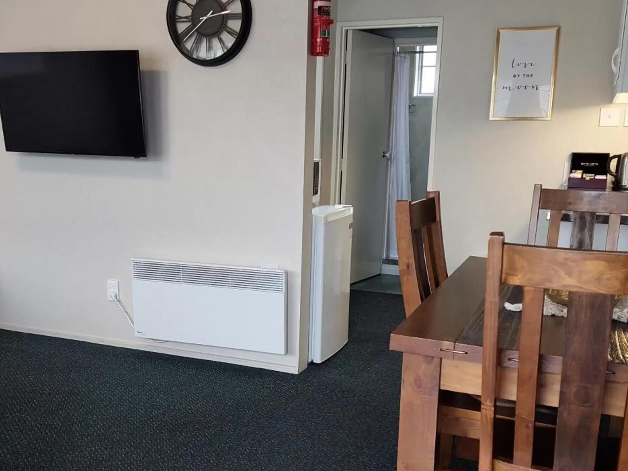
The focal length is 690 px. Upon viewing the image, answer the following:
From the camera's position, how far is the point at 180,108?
3.71m

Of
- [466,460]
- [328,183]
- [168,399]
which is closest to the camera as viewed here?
[466,460]

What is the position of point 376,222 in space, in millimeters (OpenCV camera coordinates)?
(538, -107, 6054)

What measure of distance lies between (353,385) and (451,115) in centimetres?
225

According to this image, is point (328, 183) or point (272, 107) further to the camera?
point (328, 183)

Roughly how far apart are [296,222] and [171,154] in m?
0.80

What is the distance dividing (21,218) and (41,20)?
45.3 inches

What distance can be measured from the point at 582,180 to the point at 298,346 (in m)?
1.92

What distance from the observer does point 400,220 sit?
2.12m

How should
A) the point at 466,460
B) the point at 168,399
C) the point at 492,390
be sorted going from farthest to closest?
the point at 168,399 > the point at 466,460 > the point at 492,390

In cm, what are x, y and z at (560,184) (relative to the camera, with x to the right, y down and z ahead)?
(163, -33, 467)

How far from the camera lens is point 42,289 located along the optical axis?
4188 mm

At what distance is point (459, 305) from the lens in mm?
1995

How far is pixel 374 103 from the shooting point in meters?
5.82

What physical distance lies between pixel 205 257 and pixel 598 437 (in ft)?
8.20

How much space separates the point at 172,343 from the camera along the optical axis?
3902 mm

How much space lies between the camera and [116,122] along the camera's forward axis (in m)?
3.68

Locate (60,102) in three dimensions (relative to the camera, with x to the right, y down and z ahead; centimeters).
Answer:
(-139, -72, 378)

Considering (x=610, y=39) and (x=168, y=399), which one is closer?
(x=168, y=399)

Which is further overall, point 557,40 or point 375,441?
point 557,40

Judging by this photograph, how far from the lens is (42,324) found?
14.0 feet

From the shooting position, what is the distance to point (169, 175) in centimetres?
378

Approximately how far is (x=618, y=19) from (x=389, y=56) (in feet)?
6.53
